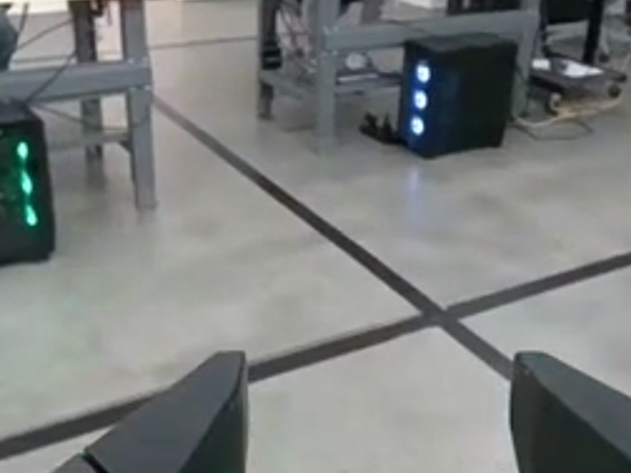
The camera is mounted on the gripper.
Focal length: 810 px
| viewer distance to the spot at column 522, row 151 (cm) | 363 |
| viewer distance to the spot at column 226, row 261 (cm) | 262 |
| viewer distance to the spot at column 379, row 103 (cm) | 390 |
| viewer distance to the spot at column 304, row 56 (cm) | 362 |
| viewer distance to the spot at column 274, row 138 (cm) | 365 |
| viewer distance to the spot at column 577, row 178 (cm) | 335 |
